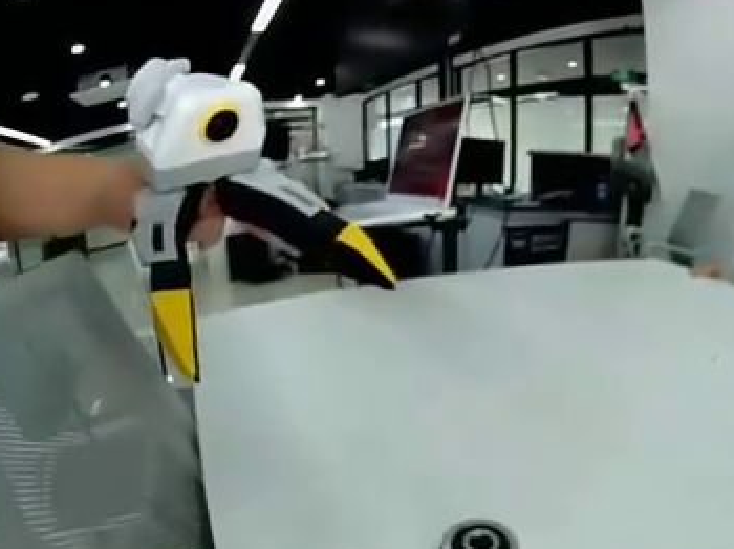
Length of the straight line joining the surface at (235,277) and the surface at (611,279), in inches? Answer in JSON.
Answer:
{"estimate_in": 118.6}
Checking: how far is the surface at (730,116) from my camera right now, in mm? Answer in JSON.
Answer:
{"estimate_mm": 1583}
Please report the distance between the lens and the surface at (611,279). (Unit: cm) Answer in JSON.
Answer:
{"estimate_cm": 80.4}
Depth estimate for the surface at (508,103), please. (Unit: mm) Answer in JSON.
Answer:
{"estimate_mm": 3707}
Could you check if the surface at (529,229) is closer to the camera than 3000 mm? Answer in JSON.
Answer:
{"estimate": true}
